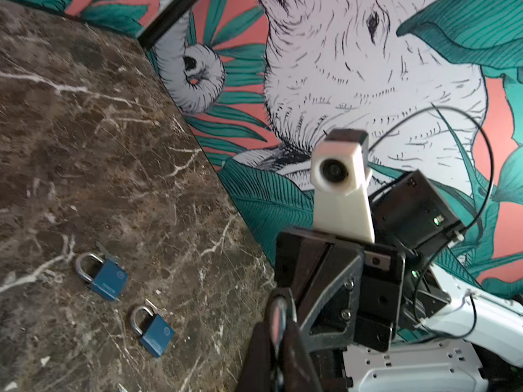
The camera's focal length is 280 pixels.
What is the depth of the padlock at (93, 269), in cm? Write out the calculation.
Physical span ≈ 6.4 cm
Opposite edges: (76, 258), (122, 288)
Apparent span = √((122 - 76)² + (288 - 258)²) = 55 px
Depth = focal length · physical span / apparent span = 280 · 6.4 / 55 = 32.6 cm
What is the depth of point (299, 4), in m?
0.652
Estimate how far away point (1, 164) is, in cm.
32.4
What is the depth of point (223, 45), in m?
0.720
